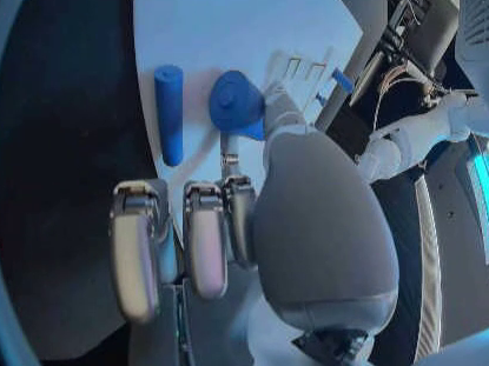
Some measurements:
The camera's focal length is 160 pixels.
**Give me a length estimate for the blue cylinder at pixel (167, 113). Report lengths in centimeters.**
4.8cm.

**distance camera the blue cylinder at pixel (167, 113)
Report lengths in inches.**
2.8in.

